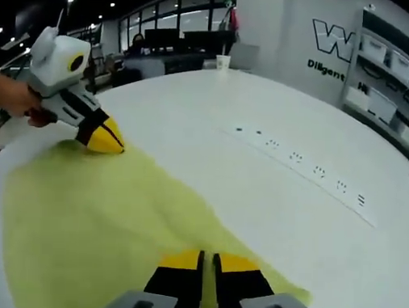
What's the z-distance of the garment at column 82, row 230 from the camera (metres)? 0.114
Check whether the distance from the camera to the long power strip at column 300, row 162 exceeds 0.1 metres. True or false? true
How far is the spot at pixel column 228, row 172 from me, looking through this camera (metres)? 0.196
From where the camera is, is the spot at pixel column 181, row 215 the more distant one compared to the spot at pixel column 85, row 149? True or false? false
